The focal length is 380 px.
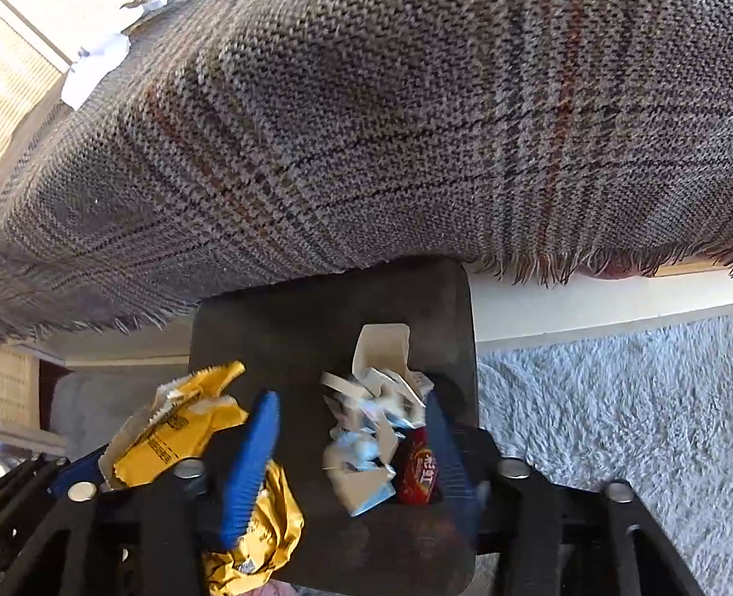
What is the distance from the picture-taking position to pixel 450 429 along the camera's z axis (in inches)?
3.74

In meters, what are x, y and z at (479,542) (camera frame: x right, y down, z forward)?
(0.023, 0.047, 0.059)

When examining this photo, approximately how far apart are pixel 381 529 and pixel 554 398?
273mm

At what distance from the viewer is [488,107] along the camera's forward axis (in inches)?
3.71

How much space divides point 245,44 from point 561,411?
0.406m

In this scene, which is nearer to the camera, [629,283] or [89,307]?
[89,307]

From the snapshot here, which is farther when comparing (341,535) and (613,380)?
(613,380)

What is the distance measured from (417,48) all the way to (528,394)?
0.370m

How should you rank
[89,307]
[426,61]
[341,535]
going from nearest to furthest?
[426,61]
[341,535]
[89,307]

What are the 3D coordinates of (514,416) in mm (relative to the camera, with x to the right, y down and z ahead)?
(159, 125, 364)

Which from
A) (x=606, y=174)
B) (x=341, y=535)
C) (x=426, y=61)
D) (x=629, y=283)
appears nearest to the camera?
(x=426, y=61)

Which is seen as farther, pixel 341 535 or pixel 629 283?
pixel 629 283

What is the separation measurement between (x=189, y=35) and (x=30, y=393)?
87.5cm

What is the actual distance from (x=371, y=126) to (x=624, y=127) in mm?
83

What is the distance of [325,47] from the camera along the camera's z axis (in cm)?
7.8

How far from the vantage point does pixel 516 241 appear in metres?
0.162

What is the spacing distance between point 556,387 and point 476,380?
0.794 feet

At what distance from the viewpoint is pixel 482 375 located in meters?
0.391

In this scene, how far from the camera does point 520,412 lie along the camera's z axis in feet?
1.194

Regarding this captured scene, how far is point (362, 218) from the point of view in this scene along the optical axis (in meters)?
0.152

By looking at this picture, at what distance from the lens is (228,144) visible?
0.354 ft

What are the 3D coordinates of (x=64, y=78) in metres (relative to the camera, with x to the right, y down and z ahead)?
(-0.163, -0.123, 0.128)

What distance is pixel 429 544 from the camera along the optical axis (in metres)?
0.152
